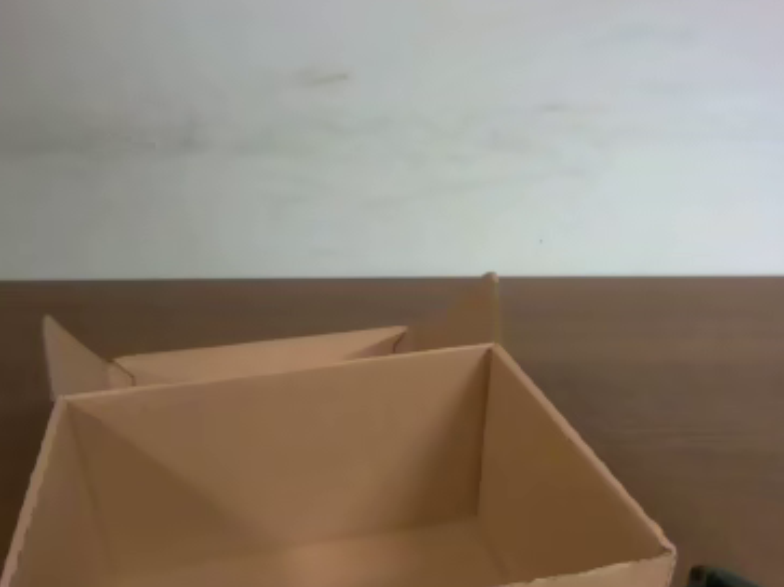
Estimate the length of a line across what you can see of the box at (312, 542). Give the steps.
Real size ≈ 19.4 cm
Opposite edges: (14, 542), (666, 542)
Size in pixels = 666 − 14 = 652 px
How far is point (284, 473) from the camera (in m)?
0.325
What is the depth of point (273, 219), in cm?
62.6
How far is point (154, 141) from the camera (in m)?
0.600
